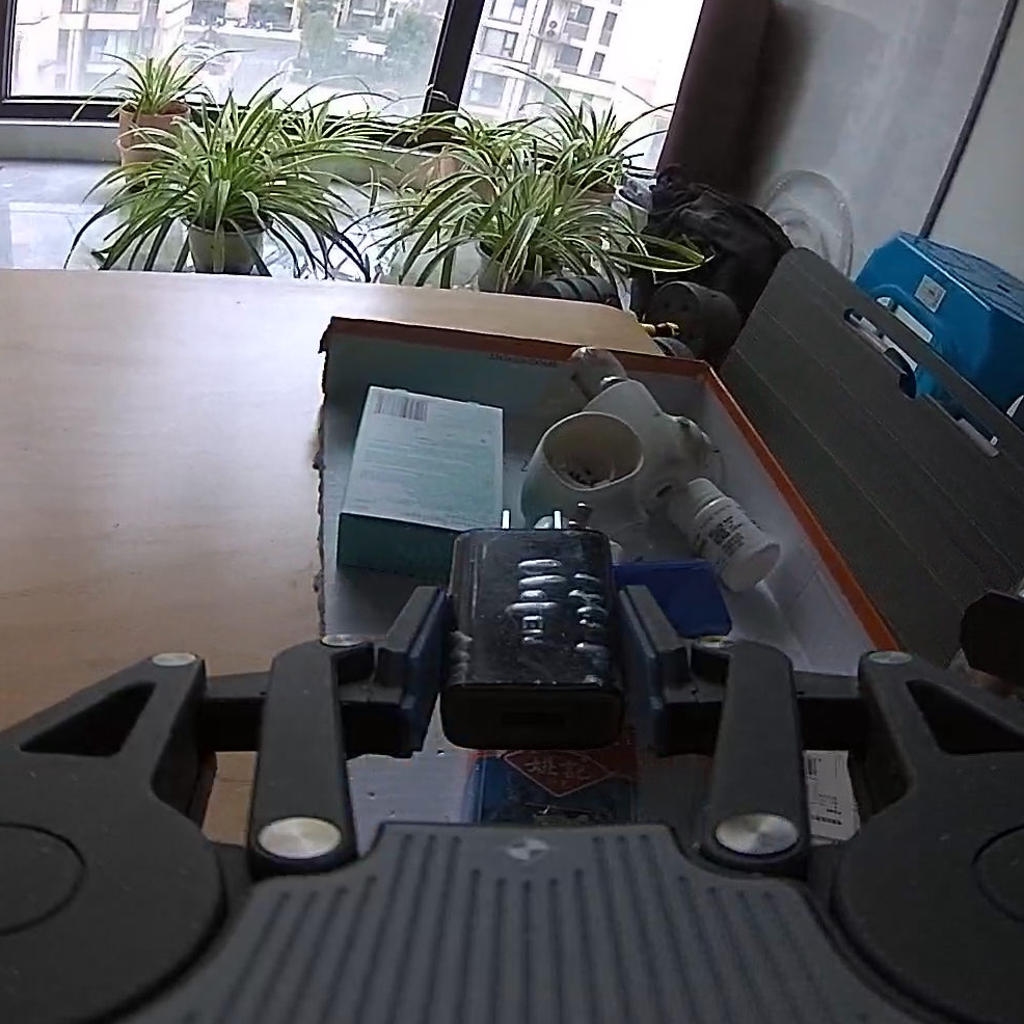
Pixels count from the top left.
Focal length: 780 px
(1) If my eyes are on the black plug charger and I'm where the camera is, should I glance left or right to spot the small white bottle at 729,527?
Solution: Right.
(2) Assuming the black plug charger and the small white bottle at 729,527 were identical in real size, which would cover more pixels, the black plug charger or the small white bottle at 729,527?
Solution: The black plug charger.
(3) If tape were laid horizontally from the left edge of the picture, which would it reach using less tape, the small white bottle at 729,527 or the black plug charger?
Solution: The black plug charger.
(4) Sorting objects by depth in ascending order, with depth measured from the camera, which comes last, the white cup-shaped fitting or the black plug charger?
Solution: The white cup-shaped fitting.
